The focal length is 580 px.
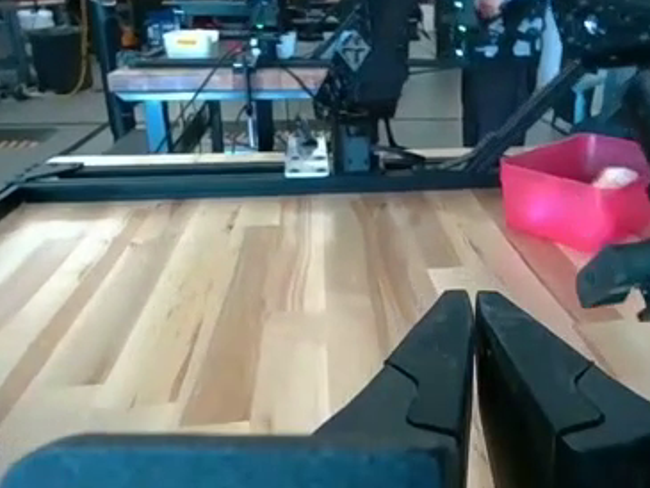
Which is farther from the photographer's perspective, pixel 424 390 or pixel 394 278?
pixel 394 278

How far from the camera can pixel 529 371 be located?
2.73 inches

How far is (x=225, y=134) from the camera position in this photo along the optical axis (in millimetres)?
2745

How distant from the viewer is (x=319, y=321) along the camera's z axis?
42.8 centimetres

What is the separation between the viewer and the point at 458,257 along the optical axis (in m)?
0.512

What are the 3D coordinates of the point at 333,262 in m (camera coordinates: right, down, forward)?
(0.010, 0.016, 0.514)

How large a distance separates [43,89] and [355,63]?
5763 mm

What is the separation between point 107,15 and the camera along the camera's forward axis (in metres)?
3.187

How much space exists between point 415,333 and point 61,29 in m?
5.663

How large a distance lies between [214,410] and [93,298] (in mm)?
182

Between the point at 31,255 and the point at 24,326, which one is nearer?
the point at 24,326

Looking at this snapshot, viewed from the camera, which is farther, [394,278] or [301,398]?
[394,278]

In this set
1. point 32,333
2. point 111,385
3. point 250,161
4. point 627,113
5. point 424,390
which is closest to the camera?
point 424,390

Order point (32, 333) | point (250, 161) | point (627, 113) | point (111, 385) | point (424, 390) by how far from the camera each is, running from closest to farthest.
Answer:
point (424, 390) < point (627, 113) < point (111, 385) < point (32, 333) < point (250, 161)

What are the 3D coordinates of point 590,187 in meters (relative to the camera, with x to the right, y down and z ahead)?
(0.231, -0.049, 0.472)

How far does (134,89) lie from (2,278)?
4.128 feet

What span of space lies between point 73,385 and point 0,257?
0.230 metres

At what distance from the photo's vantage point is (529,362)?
0.235 ft

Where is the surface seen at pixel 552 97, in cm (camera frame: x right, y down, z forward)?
(26.4, -17.1, 63.2)

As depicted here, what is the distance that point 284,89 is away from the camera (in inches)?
65.24

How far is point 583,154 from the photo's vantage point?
632 millimetres

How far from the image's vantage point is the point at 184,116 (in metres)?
1.753

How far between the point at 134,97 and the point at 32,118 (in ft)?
11.775
